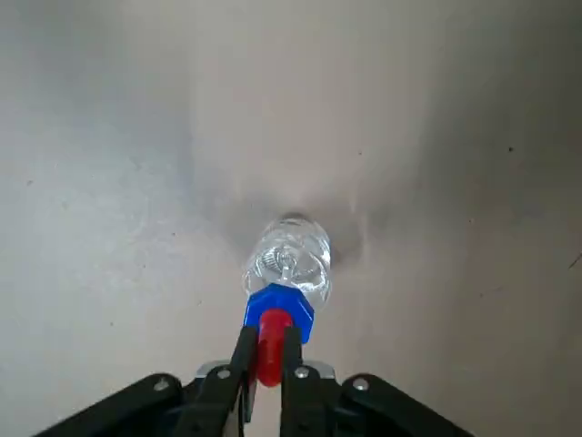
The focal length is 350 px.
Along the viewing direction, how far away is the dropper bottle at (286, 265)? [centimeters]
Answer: about 21.1 cm
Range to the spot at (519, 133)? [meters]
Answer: about 0.235 m
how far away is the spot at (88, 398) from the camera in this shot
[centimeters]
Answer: about 33.9 cm
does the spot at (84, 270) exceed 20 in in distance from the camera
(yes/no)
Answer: no
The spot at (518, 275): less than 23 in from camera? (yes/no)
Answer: yes
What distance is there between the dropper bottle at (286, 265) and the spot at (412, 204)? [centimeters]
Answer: about 10.8 cm
